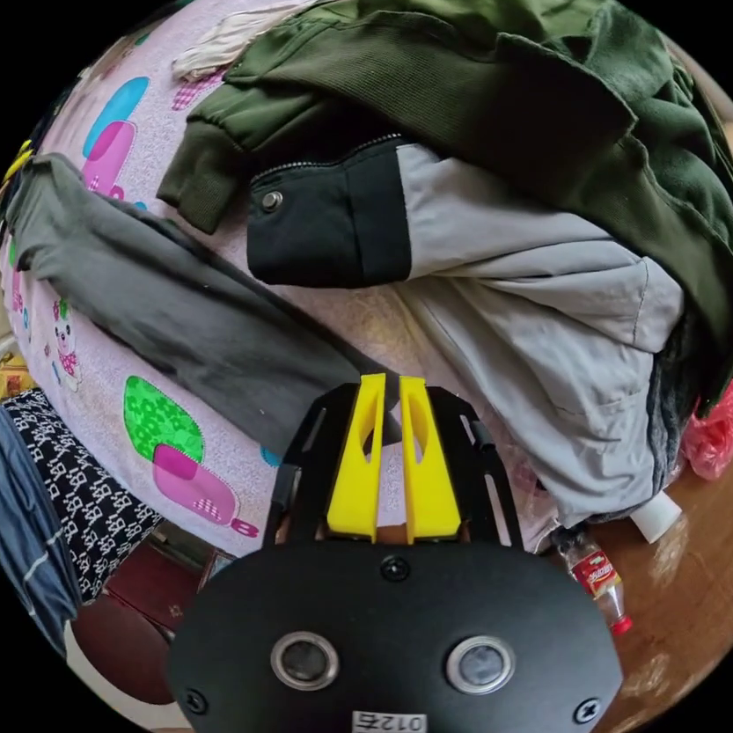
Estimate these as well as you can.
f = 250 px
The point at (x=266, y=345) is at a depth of 0.215 m.
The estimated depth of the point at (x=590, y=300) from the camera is 0.118 m.
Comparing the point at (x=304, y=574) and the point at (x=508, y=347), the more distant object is the point at (x=508, y=347).
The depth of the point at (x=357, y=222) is 0.120 m.
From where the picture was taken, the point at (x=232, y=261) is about 0.193 m away.
